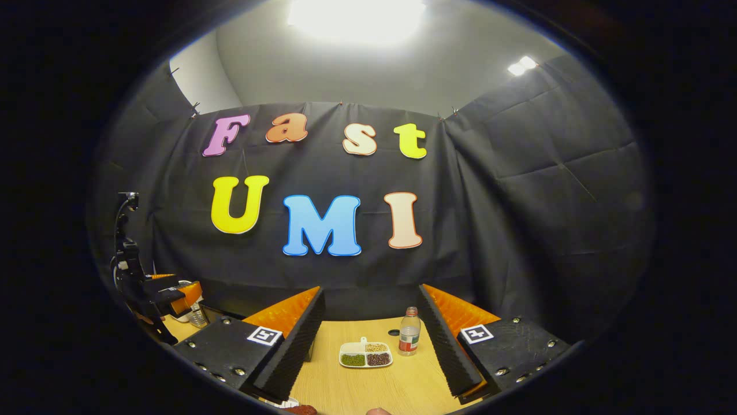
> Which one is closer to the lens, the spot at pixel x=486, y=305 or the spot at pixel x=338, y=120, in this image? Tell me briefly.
The spot at pixel x=486, y=305 is nearer the lens.
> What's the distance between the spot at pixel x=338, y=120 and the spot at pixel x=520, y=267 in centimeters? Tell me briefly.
About 115.3 cm, straight-line.
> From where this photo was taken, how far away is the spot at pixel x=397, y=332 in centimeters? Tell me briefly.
It's about 52.5 cm away.
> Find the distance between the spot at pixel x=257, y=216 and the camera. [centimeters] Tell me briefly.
Maybe 67.9 cm.
